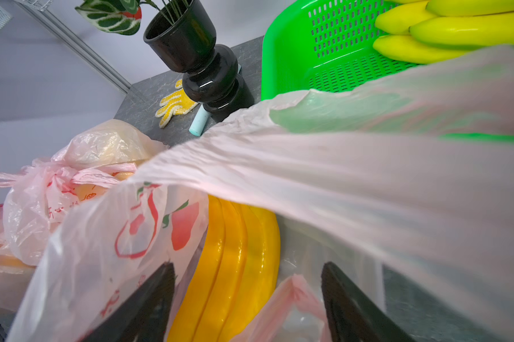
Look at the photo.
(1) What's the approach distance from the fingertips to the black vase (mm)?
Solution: 226 millimeters.
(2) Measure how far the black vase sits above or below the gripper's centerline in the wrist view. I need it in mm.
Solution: Up 110 millimeters.
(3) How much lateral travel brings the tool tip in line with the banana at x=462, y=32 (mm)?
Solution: Right 219 millimeters.
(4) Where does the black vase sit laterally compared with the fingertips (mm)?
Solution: Left 85 millimeters.
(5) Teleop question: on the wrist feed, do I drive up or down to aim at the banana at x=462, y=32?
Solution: Up.
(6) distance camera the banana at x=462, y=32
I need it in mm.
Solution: 195 millimeters.
